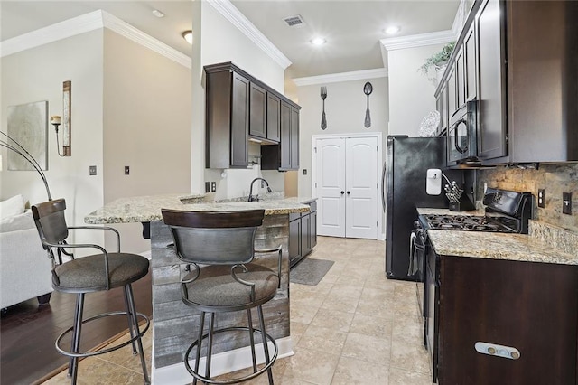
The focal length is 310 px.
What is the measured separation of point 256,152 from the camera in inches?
171

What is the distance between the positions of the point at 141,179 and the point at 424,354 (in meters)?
3.96

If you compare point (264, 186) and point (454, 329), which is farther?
point (264, 186)

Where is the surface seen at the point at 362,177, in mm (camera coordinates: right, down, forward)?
(1409, -285, 5891)

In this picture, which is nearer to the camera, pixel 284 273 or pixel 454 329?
pixel 454 329

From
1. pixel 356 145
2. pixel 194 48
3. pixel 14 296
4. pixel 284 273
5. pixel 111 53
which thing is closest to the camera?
pixel 284 273

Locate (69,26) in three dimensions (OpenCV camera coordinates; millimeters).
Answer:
(-2837, -2138, 3971)

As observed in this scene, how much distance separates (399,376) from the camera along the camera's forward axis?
1889mm

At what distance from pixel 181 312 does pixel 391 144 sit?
2.81m

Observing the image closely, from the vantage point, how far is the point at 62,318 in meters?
2.59

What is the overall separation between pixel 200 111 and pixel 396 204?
240 centimetres

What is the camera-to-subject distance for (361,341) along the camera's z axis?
7.50 ft

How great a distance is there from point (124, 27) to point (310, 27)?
7.87ft

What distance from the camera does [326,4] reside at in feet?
11.6

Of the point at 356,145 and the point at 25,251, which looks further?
the point at 356,145

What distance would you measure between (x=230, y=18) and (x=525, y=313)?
3860mm

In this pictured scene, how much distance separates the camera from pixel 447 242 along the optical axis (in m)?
1.65

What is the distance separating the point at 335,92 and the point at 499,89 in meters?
4.93

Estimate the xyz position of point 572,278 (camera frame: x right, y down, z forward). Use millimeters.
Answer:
(1233, 375, 1340)

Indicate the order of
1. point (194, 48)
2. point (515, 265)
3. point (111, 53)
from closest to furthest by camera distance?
point (515, 265)
point (194, 48)
point (111, 53)

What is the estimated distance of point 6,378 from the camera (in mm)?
1817

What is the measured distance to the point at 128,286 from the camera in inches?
71.7

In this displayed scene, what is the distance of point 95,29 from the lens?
3.82 m
